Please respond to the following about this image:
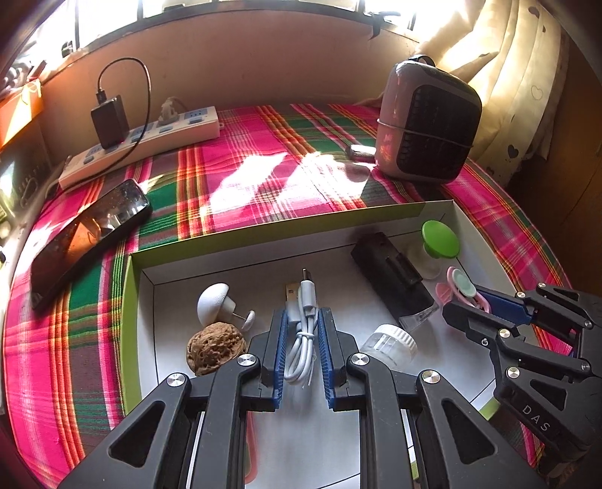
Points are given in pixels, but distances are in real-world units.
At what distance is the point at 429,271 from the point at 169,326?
0.601 ft

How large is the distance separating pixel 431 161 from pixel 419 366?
0.645 ft

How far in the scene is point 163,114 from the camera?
0.23 metres

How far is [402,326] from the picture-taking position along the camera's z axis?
0.421ft

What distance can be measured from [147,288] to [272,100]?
407 millimetres

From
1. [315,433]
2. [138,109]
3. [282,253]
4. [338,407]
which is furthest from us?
[138,109]

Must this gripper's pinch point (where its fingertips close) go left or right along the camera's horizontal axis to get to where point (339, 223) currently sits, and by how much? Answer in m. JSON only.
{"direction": "right", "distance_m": 0.024}

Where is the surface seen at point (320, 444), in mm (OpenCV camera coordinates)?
(10, 97, 90)

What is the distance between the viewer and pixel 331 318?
0.11 m

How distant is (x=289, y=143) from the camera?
0.26 meters

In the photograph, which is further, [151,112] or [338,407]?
[151,112]

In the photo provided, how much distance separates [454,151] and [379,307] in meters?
0.19

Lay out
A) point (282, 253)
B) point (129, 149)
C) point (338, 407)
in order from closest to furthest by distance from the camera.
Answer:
point (338, 407), point (282, 253), point (129, 149)

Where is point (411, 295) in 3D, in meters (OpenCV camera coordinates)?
(0.064, 0.023, 0.123)

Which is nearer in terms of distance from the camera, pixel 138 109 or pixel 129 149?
pixel 129 149

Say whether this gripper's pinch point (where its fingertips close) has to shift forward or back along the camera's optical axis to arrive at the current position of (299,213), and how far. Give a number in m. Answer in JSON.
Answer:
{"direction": "forward", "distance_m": 0.053}

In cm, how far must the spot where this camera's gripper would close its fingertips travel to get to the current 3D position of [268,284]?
2.9

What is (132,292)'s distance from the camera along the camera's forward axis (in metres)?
0.10

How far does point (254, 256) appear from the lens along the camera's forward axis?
0.14 metres

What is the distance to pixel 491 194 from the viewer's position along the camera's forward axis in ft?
0.86

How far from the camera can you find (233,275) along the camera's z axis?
0.14 m

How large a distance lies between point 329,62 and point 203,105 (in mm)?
254

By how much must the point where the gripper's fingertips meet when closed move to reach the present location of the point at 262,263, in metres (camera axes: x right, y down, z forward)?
(-0.025, -0.030, 0.020)

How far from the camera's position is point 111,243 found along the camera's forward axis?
147mm

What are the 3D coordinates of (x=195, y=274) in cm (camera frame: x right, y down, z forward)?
(-6.7, 1.2, 13.7)

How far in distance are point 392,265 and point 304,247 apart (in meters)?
0.06

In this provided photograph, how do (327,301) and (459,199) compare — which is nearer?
(327,301)
